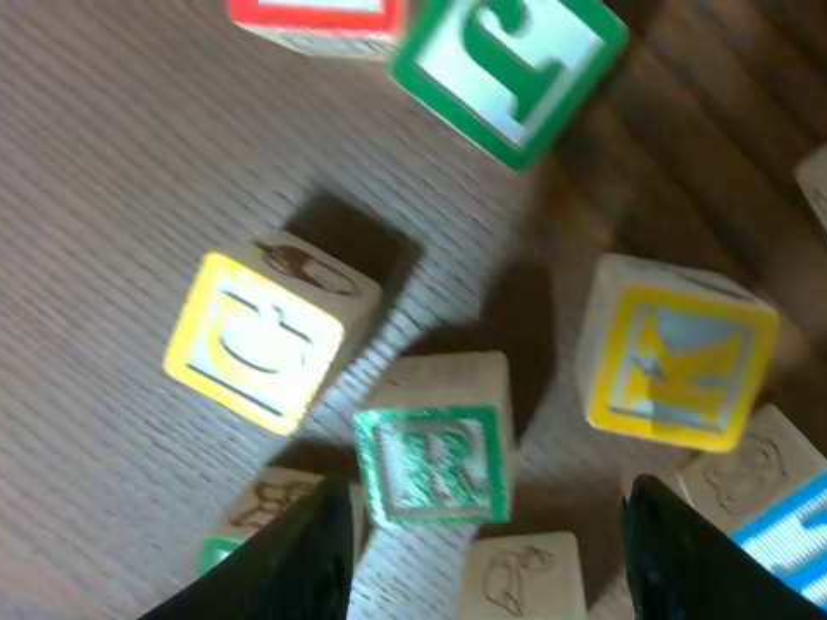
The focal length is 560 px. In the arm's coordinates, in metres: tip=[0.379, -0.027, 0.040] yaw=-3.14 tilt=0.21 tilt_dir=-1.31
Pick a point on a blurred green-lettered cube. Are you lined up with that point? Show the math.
Blurred green-lettered cube: pixel (433, 464)
Going straight down, the gripper lands at: (483, 451)
Offset right in the image ≈ -0.011 m
Offset up in the image ≈ -0.004 m
Image right, in the arm's axes = (cos(yaw), sin(yaw)) = (cos(-3.14), sin(-3.14)) = (-1.000, -0.002)
Image up, in the arm's axes = (-sin(yaw), cos(yaw)) = (0.002, -1.000)
Move = offset right × image right + offset up × image up = -0.011 × (-1.000, -0.002) + (-0.004) × (0.002, -1.000) = (0.011, 0.004) m
Goal = tip + move = (0.379, -0.027) + (0.011, 0.004) = (0.390, -0.023) m
Distance to move = √(0.011² + 0.004²) = 0.012 m
Lined up (within 0.02 m)? 0.012 < 0.02, so yes
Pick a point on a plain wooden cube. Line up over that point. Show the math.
Plain wooden cube: pixel (521, 577)
Going straight down, the gripper lands at: (483, 451)
Offset right in the image ≈ 0.009 m
Offset up in the image ≈ -0.042 m
Image right, in the arm's axes = (cos(yaw), sin(yaw)) = (cos(-3.14), sin(-3.14)) = (-1.000, -0.002)
Image up, in the arm's axes = (-sin(yaw), cos(yaw)) = (0.002, -1.000)
Move = offset right × image right + offset up × image up = 0.009 × (-1.000, -0.002) + (-0.042) × (0.002, -1.000) = (-0.009, 0.042) m
Goal = tip + move = (0.379, -0.027) + (-0.009, 0.042) = (0.370, 0.015) m
Distance to move = √((-0.009)² + 0.042²) = 0.043 m
Lined up already (within 0.02 m)? 0.043 ≥ 0.02, so no
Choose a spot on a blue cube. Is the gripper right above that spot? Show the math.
Blue cube: pixel (824, 543)
Going straight down, the gripper lands at: (483, 451)
Offset right in the image ≈ 0.070 m
Offset up in the image ≈ -0.017 m
Image right, in the arm's axes = (cos(yaw), sin(yaw)) = (cos(-3.14), sin(-3.14)) = (-1.000, -0.002)
Image up, in the arm's axes = (-sin(yaw), cos(yaw)) = (0.002, -1.000)
Move = offset right × image right + offset up × image up = 0.070 × (-1.000, -0.002) + (-0.017) × (0.002, -1.000) = (-0.070, 0.017) m
Goal = tip + move = (0.379, -0.027) + (-0.070, 0.017) = (0.309, -0.010) m
Distance to move = √((-0.070)² + 0.017²) = 0.072 m
Lined up (within 0.02 m)? 0.072 ≥ 0.02, so no
